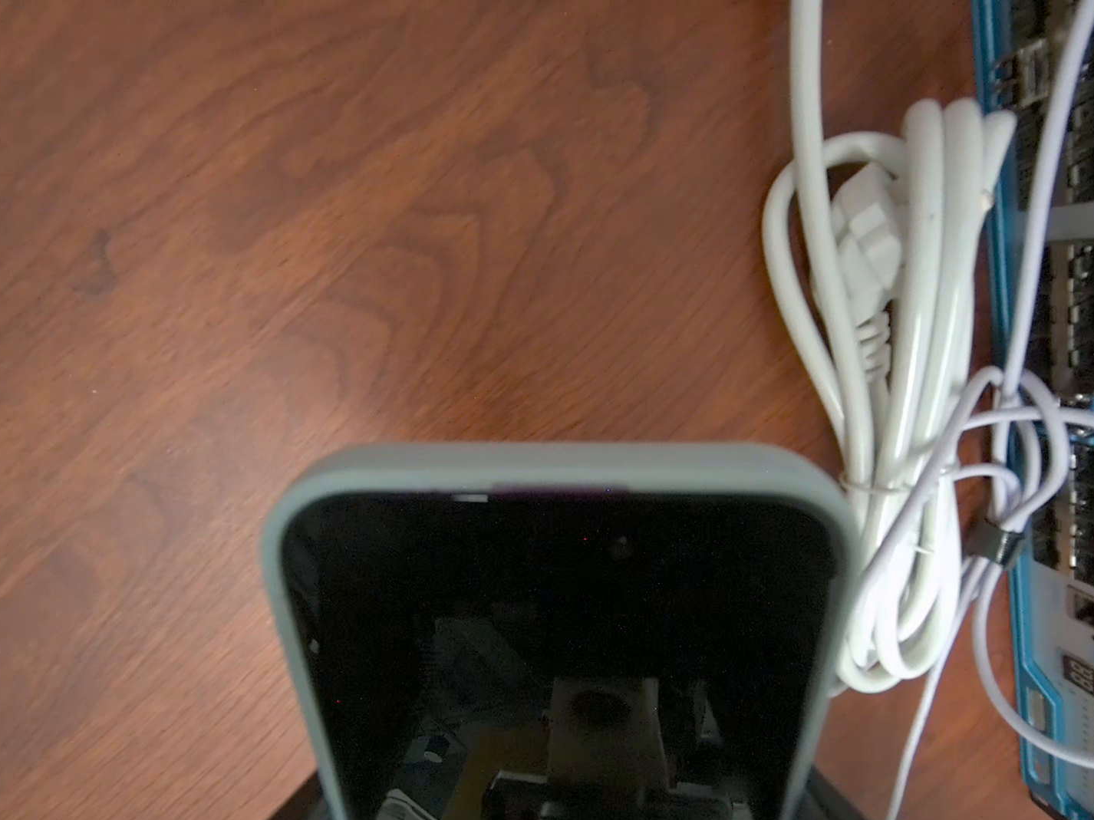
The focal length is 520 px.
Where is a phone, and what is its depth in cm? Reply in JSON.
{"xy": [539, 772], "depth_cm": 8.4}
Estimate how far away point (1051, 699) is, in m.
0.237
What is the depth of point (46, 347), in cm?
12.3
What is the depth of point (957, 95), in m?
0.157
